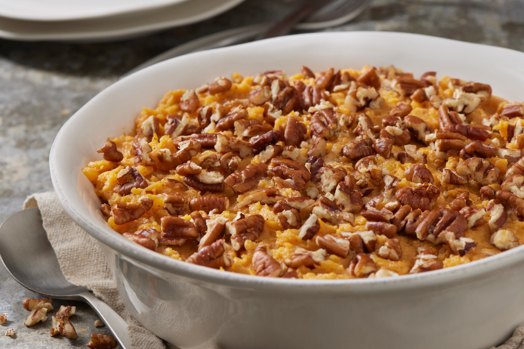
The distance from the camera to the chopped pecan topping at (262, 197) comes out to 34.6 centimetres.
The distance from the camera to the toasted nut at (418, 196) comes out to 34.0 centimetres.
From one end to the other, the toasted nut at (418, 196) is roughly 1.9 centimetres.
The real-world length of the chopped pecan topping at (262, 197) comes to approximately 2.1 centimetres.
